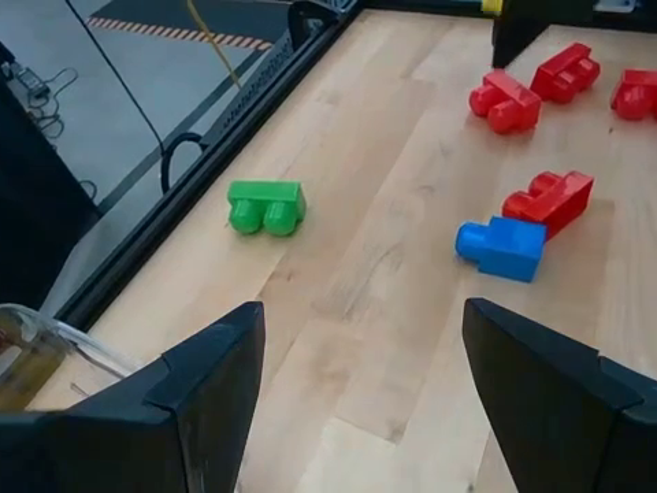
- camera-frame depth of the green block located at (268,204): 0.380 m
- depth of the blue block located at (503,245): 0.315 m
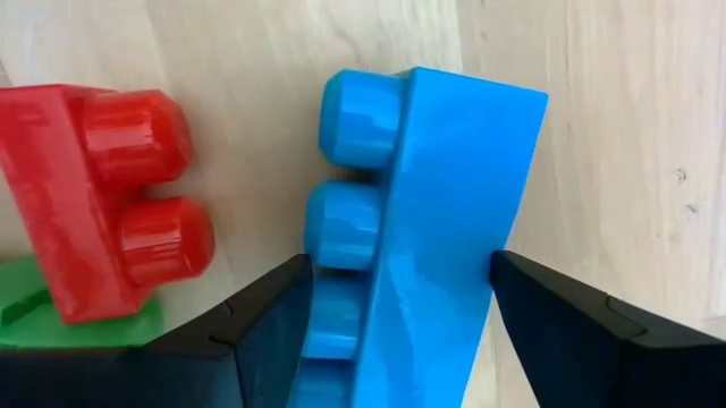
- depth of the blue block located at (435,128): 0.091 m
